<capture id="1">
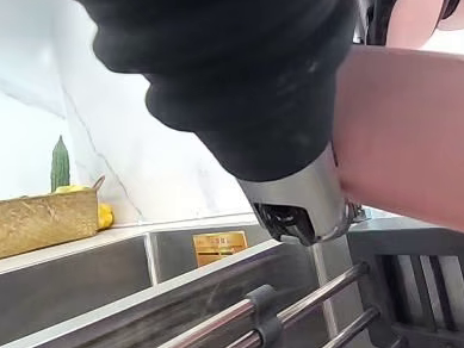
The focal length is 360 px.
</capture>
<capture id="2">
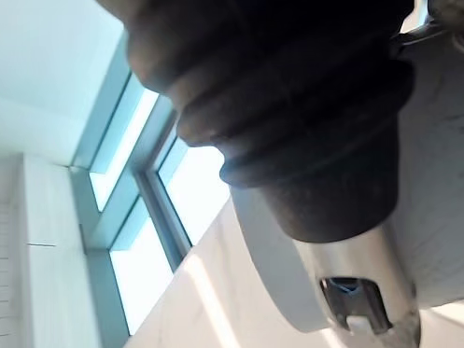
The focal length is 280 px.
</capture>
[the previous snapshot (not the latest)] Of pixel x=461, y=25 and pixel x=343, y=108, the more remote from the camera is pixel x=461, y=25.
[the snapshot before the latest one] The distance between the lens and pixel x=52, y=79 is 90.4 cm.
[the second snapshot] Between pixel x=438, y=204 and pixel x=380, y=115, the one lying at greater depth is pixel x=438, y=204.
